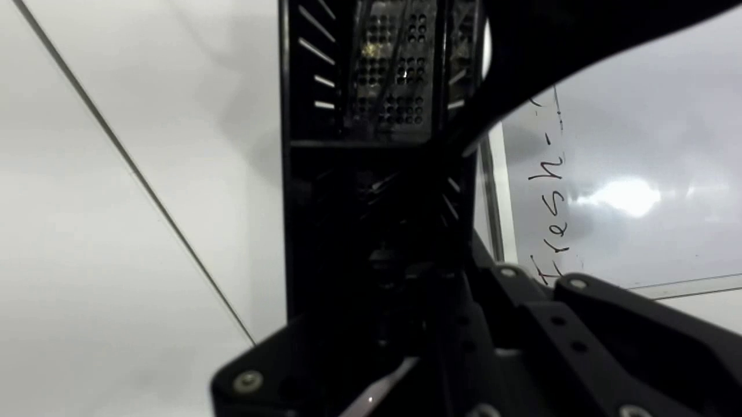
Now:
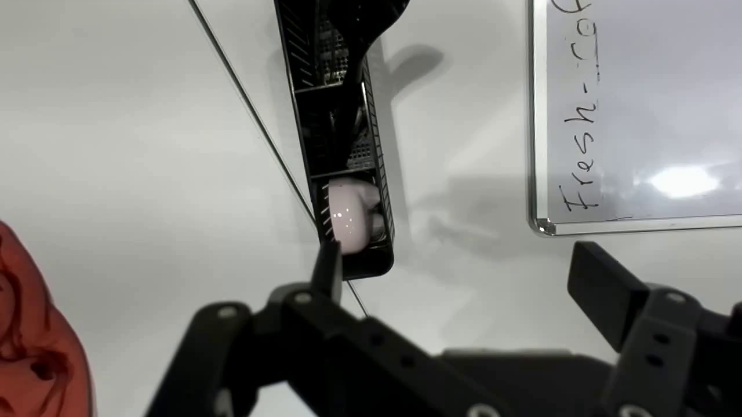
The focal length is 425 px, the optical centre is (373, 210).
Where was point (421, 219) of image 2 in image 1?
hidden
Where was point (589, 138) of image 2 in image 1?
[558, 197]
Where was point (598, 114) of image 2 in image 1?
[566, 168]
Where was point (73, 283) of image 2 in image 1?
out of view
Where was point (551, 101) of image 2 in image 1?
[511, 157]
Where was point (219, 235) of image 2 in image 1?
[112, 346]
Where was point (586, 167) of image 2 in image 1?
[560, 231]
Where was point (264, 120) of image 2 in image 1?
[161, 197]
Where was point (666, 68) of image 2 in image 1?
[636, 112]
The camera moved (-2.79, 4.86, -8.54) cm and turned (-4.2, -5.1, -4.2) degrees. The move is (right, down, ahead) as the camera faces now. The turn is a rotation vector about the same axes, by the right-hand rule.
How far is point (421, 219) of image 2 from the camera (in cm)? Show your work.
Match in image 1: hidden, so can't triangulate
Depth by eye: about 46.7 cm
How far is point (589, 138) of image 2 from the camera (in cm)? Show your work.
Match in image 1: (558, 197)
Lens distortion: small
Without the rotation = (558, 197) rotated by (4.2, 5.1, 4.2) degrees = (607, 180)
Disparity in y = 180 - 138 = 42 px
Pixels from centre = 180 - 210 = -30 px
Depth = (focal length * move down - pixels from centre * move ahead) / disparity = (425 * 4.86 - (-30) * (-8.54)) / 42 = (2065.5 - 256.2) / 42 = 1809.3 / 42 = 43.1 cm
